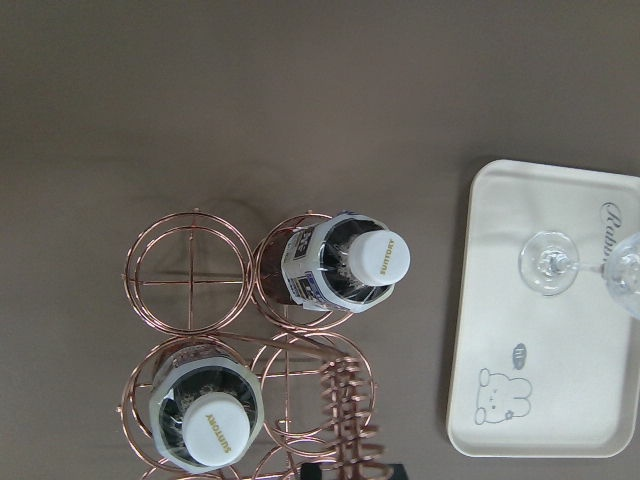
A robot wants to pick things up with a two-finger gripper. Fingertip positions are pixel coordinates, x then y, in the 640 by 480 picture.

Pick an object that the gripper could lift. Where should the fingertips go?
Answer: [[316, 311], [388, 195]]

